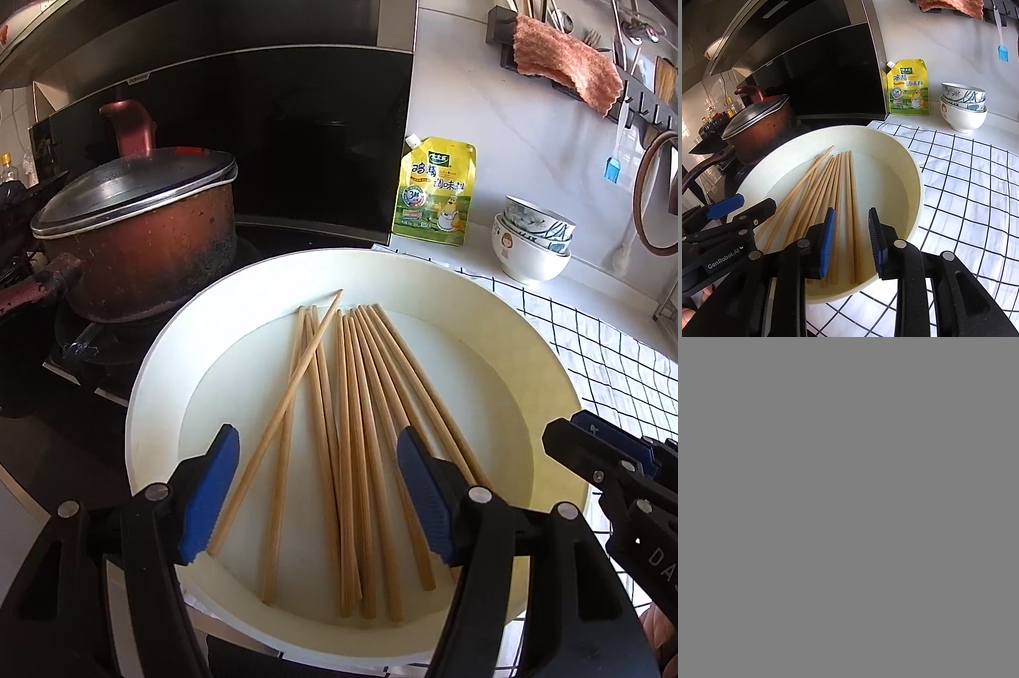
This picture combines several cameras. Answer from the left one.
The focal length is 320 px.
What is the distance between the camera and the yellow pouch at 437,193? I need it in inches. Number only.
18.1
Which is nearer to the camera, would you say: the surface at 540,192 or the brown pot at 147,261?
brown pot at 147,261
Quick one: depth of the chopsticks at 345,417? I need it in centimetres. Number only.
20.9
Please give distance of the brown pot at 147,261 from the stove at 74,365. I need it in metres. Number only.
0.110
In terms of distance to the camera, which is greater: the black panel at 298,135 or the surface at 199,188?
black panel at 298,135
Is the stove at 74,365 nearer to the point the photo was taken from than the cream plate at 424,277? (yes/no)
Yes
